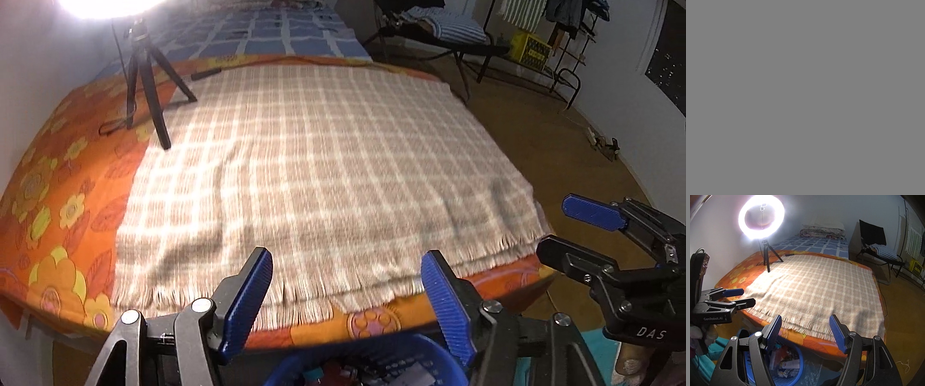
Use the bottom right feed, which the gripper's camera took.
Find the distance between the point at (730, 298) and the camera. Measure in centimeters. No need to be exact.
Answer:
Around 38 centimeters
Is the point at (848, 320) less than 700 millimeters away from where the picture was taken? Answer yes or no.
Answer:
Yes
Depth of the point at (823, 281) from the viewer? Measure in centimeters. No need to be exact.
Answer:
Around 42 centimeters
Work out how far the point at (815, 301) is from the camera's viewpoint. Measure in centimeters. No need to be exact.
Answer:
Around 34 centimeters
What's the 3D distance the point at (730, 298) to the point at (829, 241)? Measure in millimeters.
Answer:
Around 1288 millimeters
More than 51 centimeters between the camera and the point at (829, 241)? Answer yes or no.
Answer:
Yes
